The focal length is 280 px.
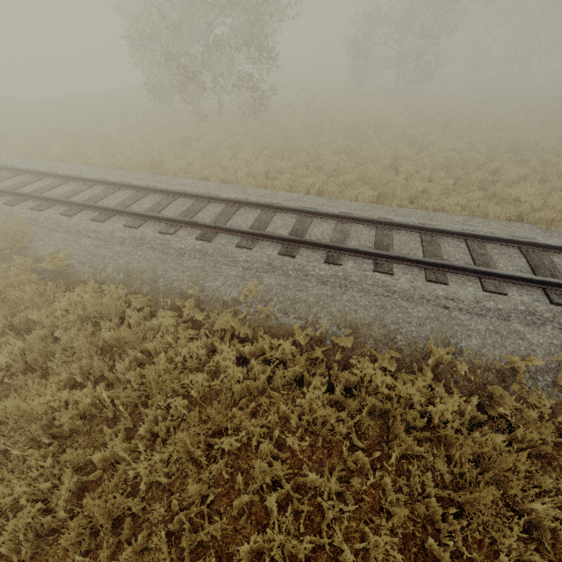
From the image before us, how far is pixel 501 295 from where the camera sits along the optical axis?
5.59 m

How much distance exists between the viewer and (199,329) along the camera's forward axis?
5.70m

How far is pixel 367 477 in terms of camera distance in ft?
12.7

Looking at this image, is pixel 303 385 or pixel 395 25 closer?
pixel 303 385

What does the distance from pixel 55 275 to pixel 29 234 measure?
6.59 ft

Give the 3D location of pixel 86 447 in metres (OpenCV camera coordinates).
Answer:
(-2.79, 2.38, 4.03)

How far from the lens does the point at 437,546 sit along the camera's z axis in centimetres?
321

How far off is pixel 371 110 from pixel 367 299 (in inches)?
849

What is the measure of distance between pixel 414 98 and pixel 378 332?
28.4m

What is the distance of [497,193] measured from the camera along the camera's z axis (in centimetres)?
955

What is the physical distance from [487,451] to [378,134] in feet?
53.1

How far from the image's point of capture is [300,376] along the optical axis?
4910 mm

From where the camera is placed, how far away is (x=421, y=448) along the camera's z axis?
377 cm

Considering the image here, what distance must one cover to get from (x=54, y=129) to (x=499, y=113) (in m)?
28.7

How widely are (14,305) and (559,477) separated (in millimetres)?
9768

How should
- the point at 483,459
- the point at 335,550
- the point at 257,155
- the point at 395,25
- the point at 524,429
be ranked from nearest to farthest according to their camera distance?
1. the point at 335,550
2. the point at 483,459
3. the point at 524,429
4. the point at 257,155
5. the point at 395,25

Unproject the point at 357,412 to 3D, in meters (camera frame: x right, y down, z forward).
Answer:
(1.15, 1.96, 4.20)

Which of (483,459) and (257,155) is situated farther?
(257,155)

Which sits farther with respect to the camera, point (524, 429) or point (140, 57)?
point (140, 57)

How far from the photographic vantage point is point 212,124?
17672 mm

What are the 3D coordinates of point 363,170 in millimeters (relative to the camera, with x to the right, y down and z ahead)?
(3415, -4535, 11562)

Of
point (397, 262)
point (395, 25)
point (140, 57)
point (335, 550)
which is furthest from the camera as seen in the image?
point (395, 25)
